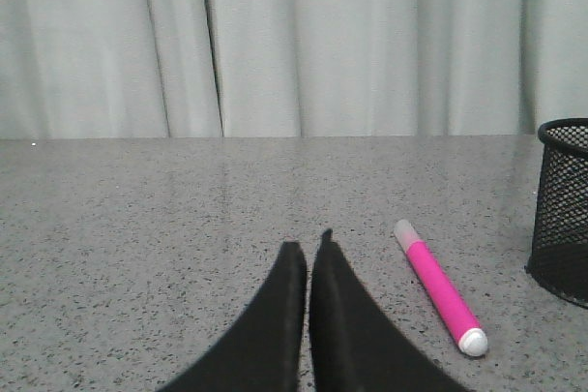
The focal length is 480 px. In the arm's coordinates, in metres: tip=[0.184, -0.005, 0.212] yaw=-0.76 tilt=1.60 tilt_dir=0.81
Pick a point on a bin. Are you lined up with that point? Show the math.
Bin: at (580, 210)
Spot straight below the gripper: below the picture
Offset right in the picture ≈ 0.155 m
Offset up in the picture ≈ 0.150 m
Picture right, in the arm's axes = (cos(yaw), sin(yaw)) = (cos(-0.76), sin(-0.76)) = (0.725, -0.689)
Picture up, in the arm's axes = (-sin(yaw), cos(yaw)) = (0.689, 0.725)
Move = offset right · picture right + offset up · picture up = 0.155 · (0.725, -0.689) + 0.150 · (0.689, 0.725) = (0.216, 0.002) m
New position = tip + move = (0.184, -0.005) + (0.216, 0.002) = (0.400, -0.003) m
Distance to move = √(0.216² + 0.002²) = 0.216 m
Lined up (within 0.02 m)? 0.216 ≥ 0.02, so no
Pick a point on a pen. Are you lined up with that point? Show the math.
Pen: at (440, 288)
Spot straight below the gripper: below the picture
Offset right in the picture ≈ 0.073 m
Offset up in the picture ≈ 0.140 m
Picture right, in the arm's axes = (cos(yaw), sin(yaw)) = (cos(-0.76), sin(-0.76)) = (0.725, -0.689)
Picture up, in the arm's axes = (-sin(yaw), cos(yaw)) = (0.689, 0.725)
Move = offset right · picture right + offset up · picture up = 0.073 · (0.725, -0.689) + 0.140 · (0.689, 0.725) = (0.149, 0.051) m
New position = tip + move = (0.184, -0.005) + (0.149, 0.051) = (0.333, 0.046) m
Distance to move = √(0.149² + 0.051²) = 0.157 m
Lined up (within 0.02 m)? 0.157 ≥ 0.02, so no
